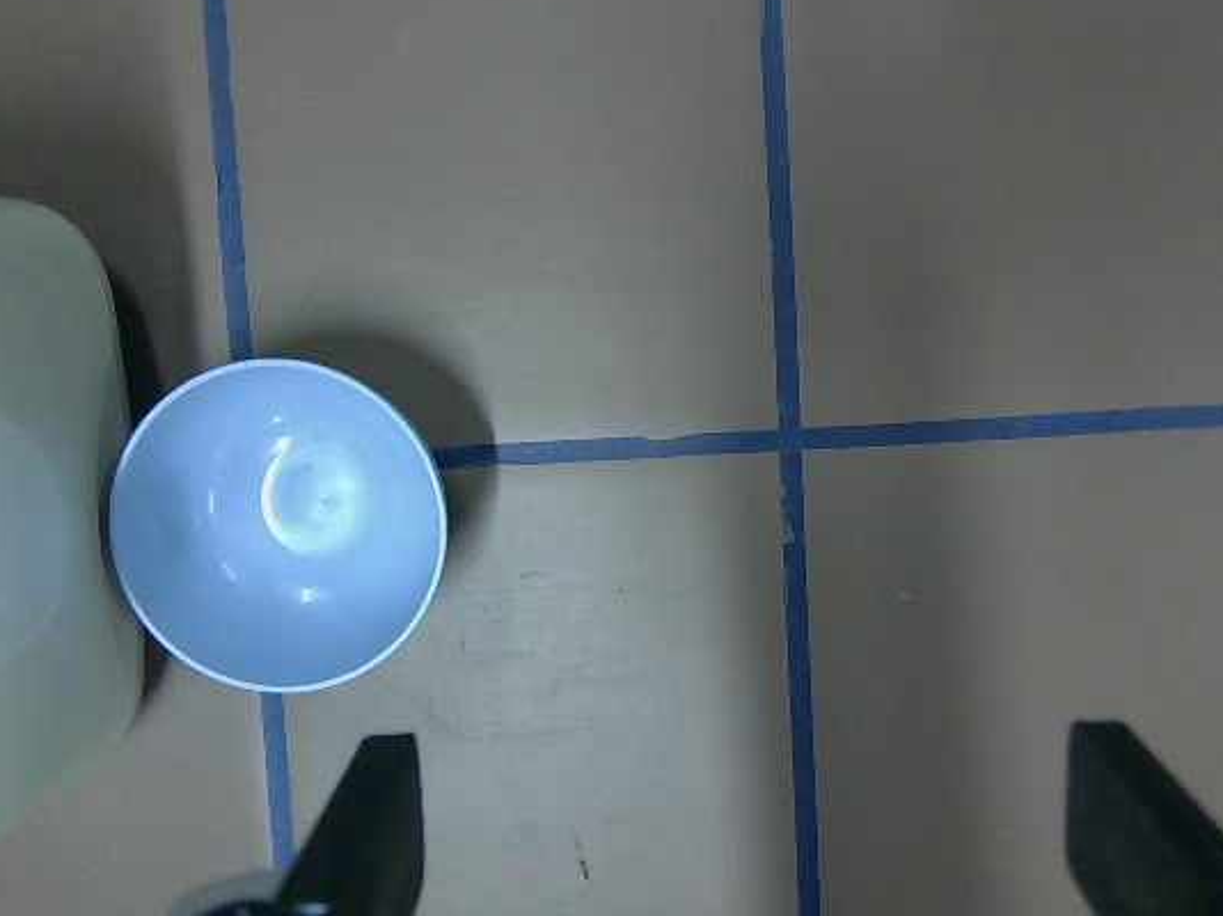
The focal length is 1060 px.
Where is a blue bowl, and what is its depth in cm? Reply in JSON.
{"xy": [278, 502], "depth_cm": 47.2}
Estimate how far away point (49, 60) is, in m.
0.461
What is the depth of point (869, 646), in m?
0.477
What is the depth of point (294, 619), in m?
0.460
